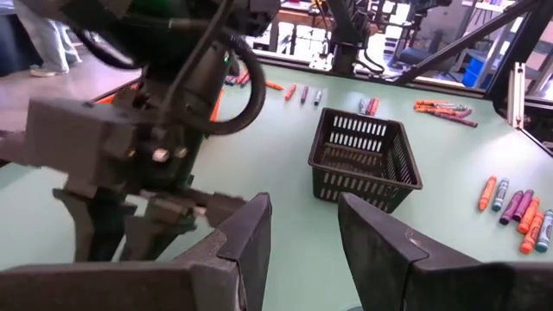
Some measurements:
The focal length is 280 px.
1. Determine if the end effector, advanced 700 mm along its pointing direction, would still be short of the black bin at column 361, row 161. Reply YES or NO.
NO
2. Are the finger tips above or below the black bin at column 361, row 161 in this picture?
below
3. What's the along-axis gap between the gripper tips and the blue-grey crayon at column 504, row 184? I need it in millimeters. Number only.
277
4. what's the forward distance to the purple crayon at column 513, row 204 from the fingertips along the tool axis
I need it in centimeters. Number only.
22.9
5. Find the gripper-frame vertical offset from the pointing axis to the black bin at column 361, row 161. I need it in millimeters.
down 95
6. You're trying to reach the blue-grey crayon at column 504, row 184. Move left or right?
right
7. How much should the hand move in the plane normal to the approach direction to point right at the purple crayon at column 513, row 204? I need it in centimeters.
right 30.0, down 12.9
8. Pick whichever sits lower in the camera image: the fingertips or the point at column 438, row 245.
the point at column 438, row 245
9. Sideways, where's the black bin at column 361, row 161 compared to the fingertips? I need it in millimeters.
right 113
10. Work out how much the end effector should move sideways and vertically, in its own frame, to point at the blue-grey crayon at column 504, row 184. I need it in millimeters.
right 322, down 123
